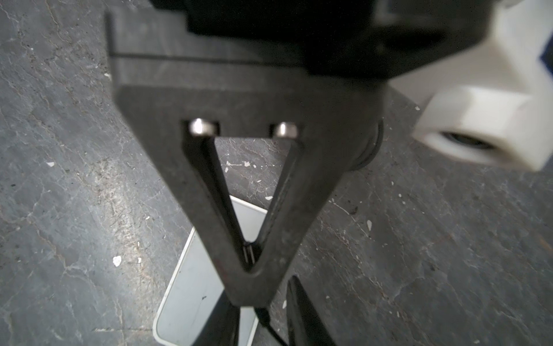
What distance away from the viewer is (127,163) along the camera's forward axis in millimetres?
175

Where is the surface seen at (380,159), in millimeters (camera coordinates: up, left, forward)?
(14, -124, 207)

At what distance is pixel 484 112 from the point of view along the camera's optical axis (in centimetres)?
6.2

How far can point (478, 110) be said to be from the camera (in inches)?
2.46

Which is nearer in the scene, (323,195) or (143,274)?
(323,195)

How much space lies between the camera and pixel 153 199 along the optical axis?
0.561 feet

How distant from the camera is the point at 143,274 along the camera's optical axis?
15.7 centimetres

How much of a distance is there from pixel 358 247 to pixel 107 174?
23.7 cm

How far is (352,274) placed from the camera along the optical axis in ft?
0.582

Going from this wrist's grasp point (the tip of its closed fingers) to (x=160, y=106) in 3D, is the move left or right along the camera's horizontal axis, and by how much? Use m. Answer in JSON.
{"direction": "left", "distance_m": 0.024}

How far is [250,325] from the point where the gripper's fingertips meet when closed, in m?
0.085

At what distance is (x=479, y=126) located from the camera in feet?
0.206

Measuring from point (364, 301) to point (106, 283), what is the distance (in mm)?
217

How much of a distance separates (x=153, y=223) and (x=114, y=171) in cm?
5.7

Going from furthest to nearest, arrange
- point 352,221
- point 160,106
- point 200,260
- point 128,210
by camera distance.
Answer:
1. point 352,221
2. point 128,210
3. point 200,260
4. point 160,106

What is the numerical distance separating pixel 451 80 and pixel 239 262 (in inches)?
3.66

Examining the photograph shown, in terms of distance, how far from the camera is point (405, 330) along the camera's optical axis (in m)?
0.173

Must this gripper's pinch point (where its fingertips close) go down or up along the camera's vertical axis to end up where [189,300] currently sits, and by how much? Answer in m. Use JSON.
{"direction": "down", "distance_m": 0.034}

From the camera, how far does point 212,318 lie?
0.067 m

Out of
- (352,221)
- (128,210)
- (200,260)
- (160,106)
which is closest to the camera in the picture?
(160,106)

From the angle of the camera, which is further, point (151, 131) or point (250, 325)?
point (250, 325)

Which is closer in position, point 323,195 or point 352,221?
point 323,195

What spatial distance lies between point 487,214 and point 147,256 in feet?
1.124

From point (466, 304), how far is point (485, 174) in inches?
5.28

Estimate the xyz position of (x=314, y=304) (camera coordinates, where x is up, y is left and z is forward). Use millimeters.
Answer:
(-106, -43, 168)

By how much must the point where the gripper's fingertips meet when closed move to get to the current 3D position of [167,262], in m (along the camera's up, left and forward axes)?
(-0.019, 0.080, 0.067)

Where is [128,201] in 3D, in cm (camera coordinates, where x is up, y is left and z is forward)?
(-2.3, 11.9, 16.8)
